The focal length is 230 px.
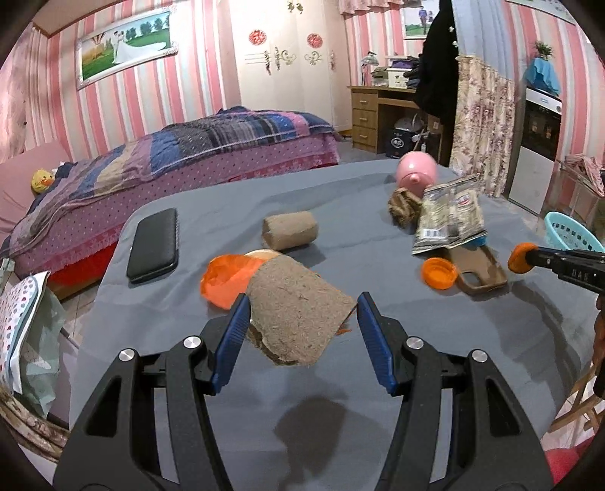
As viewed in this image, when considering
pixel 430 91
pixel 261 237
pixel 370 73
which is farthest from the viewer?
pixel 370 73

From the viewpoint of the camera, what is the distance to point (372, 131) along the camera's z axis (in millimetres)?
2191

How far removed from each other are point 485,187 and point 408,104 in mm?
1020

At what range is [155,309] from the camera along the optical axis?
8.43 inches

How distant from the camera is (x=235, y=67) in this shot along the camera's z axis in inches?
76.43

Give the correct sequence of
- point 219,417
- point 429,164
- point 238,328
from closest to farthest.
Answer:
point 238,328, point 219,417, point 429,164

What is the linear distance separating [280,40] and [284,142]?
192.4 centimetres

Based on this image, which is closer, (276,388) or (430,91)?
(276,388)

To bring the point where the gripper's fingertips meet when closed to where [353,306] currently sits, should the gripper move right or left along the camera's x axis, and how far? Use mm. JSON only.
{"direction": "right", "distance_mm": 27}

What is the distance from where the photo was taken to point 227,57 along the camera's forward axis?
2.07 metres

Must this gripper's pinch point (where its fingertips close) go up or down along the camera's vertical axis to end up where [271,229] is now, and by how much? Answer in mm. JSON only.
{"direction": "up", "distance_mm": 47}

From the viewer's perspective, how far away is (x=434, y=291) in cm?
21.2

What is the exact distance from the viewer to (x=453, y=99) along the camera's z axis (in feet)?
3.90

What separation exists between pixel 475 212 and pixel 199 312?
327 mm

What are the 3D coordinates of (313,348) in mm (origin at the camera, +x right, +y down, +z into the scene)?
(5, 51, 102)

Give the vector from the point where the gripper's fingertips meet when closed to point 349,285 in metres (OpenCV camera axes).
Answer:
(0.048, 0.011, 0.102)

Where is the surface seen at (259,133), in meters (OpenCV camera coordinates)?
(-0.215, -0.537, 1.074)

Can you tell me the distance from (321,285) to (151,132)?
306.4cm

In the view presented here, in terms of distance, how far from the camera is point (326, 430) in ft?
0.40

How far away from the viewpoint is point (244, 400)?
144 mm

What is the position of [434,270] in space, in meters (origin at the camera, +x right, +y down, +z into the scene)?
(0.143, 0.033, 0.223)

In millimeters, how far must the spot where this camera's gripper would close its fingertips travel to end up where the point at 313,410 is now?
89

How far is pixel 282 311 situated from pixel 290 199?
0.27 metres

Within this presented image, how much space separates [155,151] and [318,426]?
4.040 feet

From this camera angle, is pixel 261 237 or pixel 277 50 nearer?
pixel 261 237

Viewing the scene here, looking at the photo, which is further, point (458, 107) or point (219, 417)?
point (458, 107)

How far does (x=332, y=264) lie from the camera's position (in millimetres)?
259
